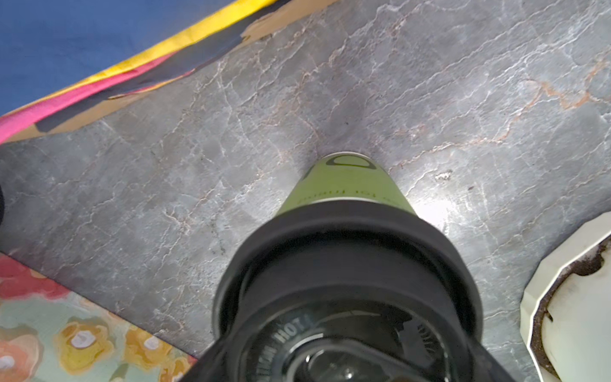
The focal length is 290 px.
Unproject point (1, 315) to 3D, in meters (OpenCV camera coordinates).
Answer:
(-0.203, 0.079, 0.230)

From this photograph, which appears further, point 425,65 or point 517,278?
point 517,278

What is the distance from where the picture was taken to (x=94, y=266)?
251 millimetres

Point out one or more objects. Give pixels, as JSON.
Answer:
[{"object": "green paper cup", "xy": [348, 184]}]

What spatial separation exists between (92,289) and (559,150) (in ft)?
1.17

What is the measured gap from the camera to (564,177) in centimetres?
16.7

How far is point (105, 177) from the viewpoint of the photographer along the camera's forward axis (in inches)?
8.72

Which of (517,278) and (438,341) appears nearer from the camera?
(438,341)

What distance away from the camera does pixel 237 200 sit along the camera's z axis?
0.21 m

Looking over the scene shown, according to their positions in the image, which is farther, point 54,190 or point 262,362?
point 54,190

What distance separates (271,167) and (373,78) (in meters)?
0.09

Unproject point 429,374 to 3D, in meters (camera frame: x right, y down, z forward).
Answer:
(0.034, 0.046, 0.075)

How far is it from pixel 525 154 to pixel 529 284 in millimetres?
93

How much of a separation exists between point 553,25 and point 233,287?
0.665 feet

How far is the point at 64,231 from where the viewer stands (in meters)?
0.24

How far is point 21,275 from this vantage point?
0.26 m

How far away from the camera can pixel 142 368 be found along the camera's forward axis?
24.6 centimetres

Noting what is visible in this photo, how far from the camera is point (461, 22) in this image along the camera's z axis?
0.15m
